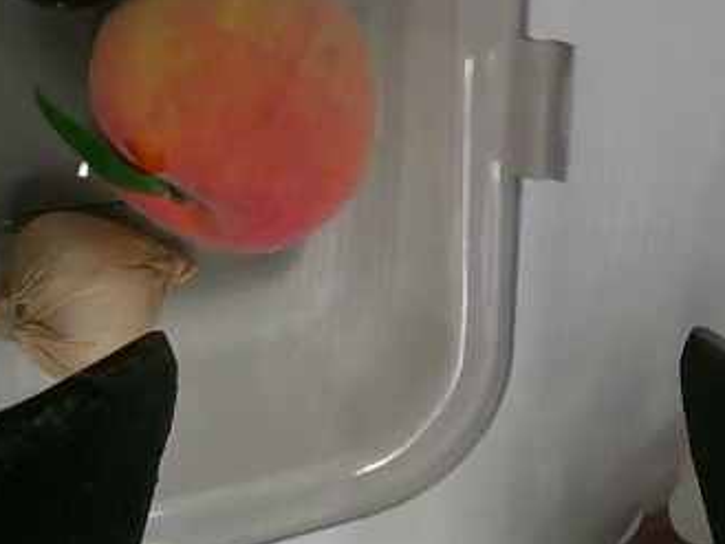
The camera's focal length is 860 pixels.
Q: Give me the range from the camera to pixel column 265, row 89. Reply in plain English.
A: The depth is 194 mm.
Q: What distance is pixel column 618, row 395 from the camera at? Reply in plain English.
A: Looks like 369 mm.
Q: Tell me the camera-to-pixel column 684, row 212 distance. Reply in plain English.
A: Roughly 345 mm.
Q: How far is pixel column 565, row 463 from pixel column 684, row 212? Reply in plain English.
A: I'd say 119 mm.
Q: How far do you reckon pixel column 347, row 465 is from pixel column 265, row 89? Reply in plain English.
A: Best guess: 105 mm.
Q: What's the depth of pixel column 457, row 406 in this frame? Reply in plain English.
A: It's roughly 234 mm from the lens.
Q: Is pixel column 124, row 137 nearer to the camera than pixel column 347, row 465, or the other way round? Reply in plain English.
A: I'd say pixel column 124, row 137.
